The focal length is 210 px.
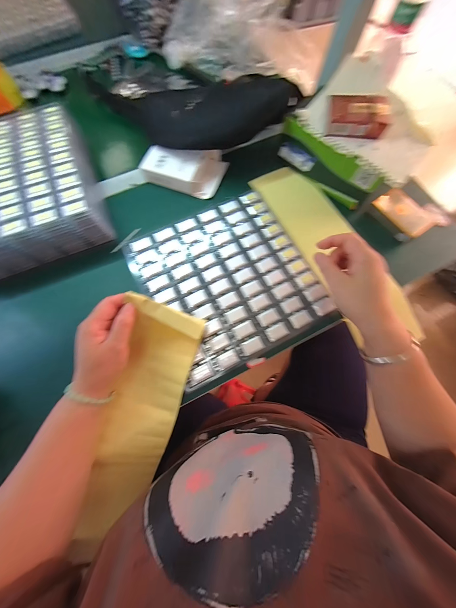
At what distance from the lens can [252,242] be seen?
0.358m

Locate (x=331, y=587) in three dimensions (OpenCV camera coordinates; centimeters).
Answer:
(7.7, 21.1, 15.5)

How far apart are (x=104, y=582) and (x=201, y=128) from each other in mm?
725

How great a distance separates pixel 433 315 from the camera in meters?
1.090

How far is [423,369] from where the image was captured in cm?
24.7

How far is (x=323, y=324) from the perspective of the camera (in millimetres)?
322

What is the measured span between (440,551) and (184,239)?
0.427 m

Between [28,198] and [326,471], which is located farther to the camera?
[28,198]

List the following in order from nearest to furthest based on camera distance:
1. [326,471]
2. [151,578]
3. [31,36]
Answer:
[151,578], [326,471], [31,36]

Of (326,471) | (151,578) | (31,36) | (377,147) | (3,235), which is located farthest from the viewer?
(31,36)

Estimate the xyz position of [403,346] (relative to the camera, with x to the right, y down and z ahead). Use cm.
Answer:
(20.7, 5.0, 24.5)

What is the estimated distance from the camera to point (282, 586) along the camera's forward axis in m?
0.160

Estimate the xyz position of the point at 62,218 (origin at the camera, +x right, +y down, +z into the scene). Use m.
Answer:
(-0.237, -0.122, 0.298)

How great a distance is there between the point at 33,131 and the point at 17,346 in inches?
14.04

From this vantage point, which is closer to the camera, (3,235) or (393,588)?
(393,588)

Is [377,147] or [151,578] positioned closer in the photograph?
[151,578]

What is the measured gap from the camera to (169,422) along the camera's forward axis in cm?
29.2

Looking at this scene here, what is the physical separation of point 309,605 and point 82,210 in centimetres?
47.4

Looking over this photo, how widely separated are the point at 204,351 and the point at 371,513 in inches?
9.13

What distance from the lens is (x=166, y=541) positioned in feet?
0.635

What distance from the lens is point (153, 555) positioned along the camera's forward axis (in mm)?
187

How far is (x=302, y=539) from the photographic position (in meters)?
0.178

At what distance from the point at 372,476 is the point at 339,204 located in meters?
0.410
